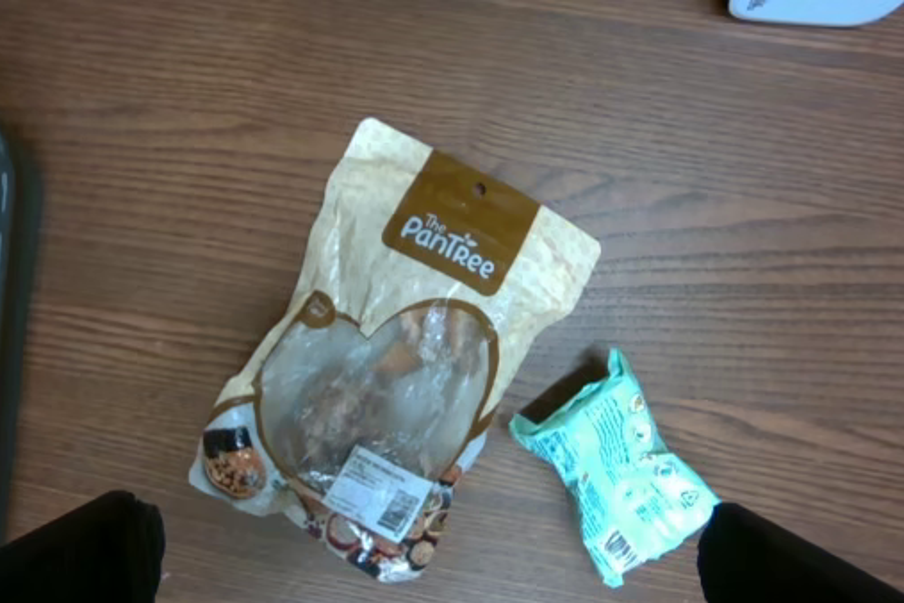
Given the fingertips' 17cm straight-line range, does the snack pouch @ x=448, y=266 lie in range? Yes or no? No
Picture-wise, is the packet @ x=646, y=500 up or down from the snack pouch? Down
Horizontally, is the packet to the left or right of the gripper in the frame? Right
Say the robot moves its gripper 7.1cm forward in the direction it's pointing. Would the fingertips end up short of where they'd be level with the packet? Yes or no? Yes
